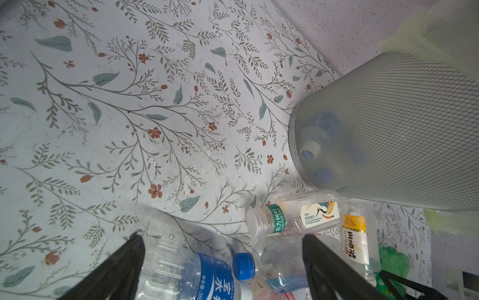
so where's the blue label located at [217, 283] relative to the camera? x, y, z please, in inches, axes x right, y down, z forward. (-0.3, 5.5, 7.4)
